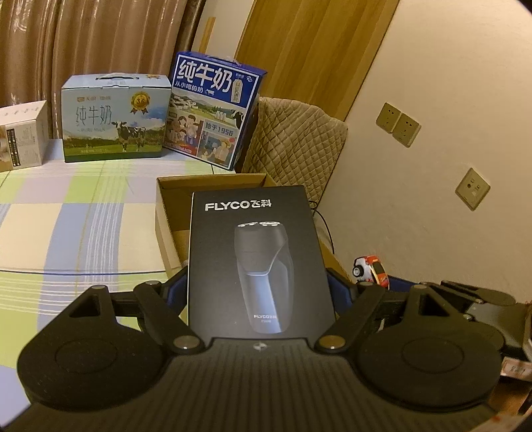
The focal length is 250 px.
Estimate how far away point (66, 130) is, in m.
0.431
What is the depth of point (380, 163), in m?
0.790
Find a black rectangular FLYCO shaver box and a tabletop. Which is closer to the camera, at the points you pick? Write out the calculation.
Black rectangular FLYCO shaver box: at (256, 259), depth ~ 13.5 cm
Tabletop: at (83, 213), depth ~ 41.1 cm
Depths: 13.5 < 41.1
Closer: black rectangular FLYCO shaver box
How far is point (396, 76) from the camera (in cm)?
67.5
